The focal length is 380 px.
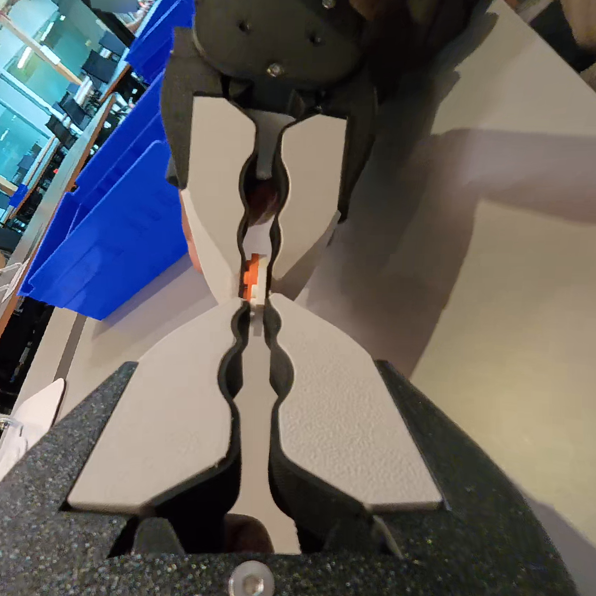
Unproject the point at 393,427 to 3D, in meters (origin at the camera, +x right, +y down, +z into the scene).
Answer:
(0.019, 0.027, 0.078)

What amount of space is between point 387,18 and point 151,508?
277mm

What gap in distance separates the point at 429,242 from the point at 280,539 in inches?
6.93

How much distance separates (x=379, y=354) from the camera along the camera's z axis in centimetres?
20.5

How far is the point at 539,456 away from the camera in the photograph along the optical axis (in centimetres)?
14.3

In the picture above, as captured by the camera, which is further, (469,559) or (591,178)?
(591,178)

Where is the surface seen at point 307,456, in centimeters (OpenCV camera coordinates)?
(0.1, 3.0, 7.0)

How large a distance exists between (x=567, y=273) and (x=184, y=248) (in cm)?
34.1

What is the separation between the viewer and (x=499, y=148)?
8.96 inches

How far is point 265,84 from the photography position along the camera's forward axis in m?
0.167

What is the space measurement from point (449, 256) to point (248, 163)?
117mm

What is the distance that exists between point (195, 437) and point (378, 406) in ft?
0.129

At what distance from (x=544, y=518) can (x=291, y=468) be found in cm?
11.5

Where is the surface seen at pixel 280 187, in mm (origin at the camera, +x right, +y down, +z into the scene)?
(-9, -47, 167)

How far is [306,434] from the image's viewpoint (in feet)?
0.244

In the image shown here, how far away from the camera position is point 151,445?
69 mm

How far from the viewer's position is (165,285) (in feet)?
1.367

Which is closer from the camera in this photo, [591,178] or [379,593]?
[379,593]

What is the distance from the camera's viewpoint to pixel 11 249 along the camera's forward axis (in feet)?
9.434

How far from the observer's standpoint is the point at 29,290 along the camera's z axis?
43.2 centimetres
